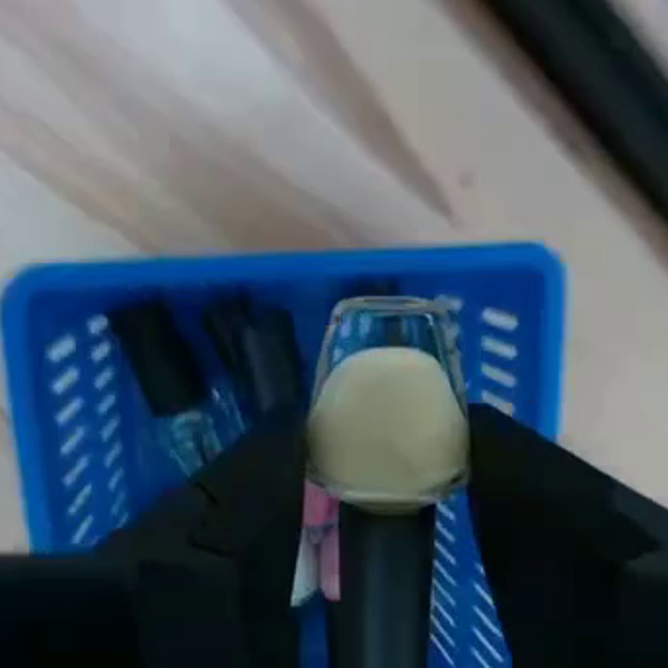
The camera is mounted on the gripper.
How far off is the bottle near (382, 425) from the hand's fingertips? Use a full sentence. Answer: Measured from the fingertips, the bottle near (382, 425) is 1.5 cm away.
